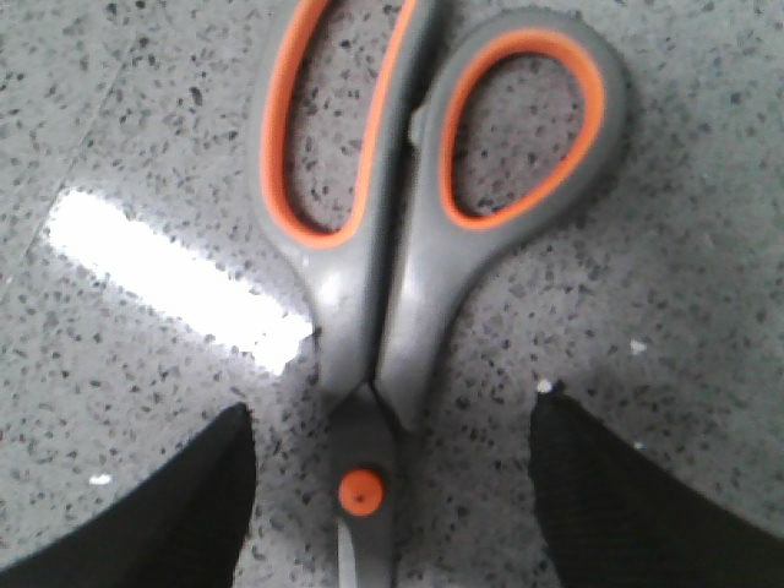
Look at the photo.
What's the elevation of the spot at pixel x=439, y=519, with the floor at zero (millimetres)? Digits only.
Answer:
0
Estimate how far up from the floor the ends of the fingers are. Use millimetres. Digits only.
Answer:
24
